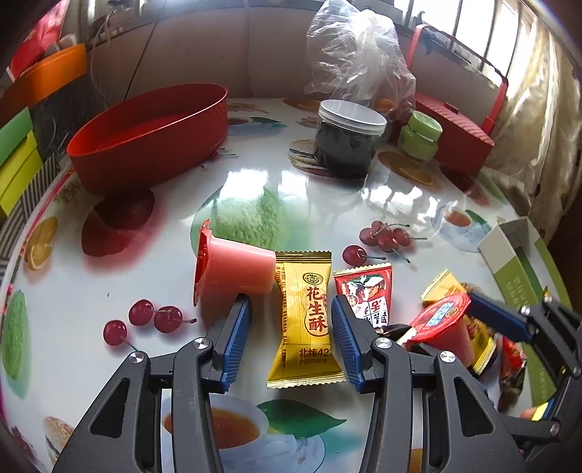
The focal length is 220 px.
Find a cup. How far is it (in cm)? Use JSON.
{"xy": [229, 266], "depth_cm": 10.6}
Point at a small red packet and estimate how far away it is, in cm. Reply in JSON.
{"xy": [366, 286], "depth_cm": 13.0}
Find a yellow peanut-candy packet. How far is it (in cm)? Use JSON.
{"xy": [304, 358], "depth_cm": 9.6}
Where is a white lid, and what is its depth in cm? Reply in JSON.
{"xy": [354, 117], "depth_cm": 17.9}
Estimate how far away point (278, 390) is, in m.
0.10
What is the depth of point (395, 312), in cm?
13.2
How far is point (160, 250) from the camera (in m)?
0.14
